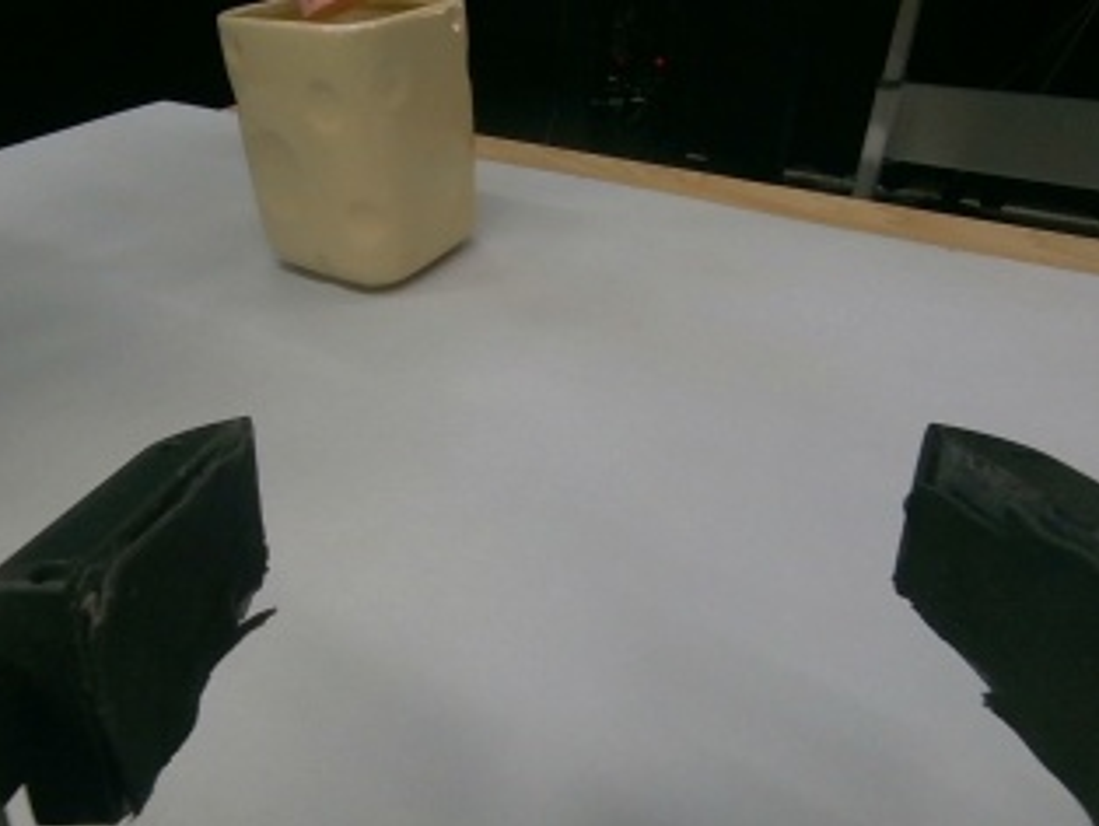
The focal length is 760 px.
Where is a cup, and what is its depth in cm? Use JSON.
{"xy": [351, 89], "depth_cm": 28.6}
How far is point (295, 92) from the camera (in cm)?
29.7
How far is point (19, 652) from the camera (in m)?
0.061
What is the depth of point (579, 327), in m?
0.314
